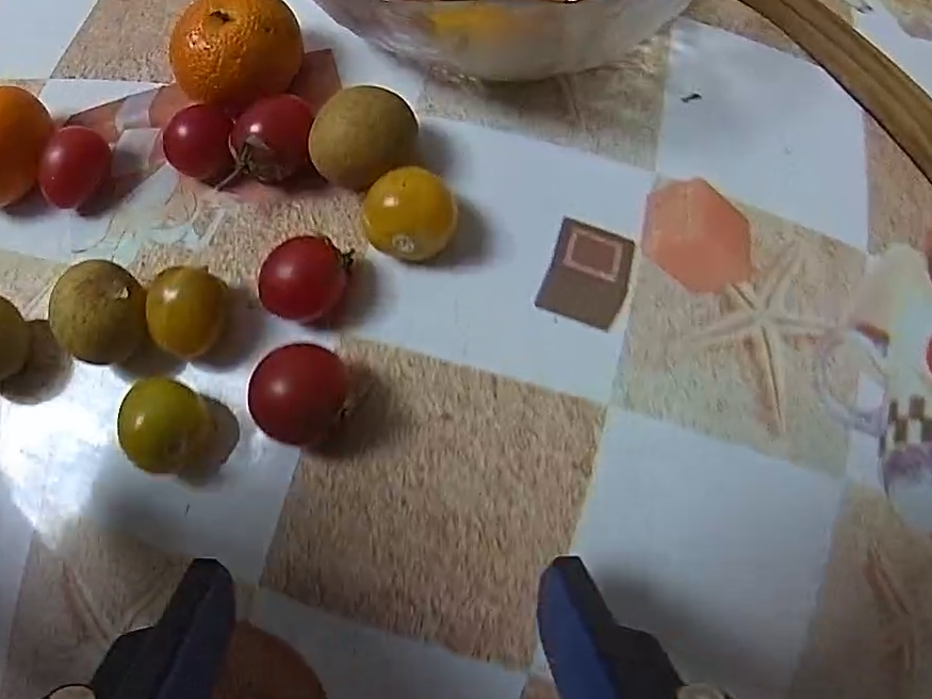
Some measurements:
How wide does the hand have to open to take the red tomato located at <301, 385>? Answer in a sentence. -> The red tomato located at <301, 385> has a width of 2.1 cm.
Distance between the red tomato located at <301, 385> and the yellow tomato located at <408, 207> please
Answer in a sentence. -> The 3D distance between the red tomato located at <301, 385> and the yellow tomato located at <408, 207> comes to 4.6 cm.
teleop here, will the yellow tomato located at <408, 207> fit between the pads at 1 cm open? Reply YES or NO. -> NO.
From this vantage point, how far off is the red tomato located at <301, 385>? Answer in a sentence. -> Seen from the camera, the red tomato located at <301, 385> lies at a depth of 13.5 cm.
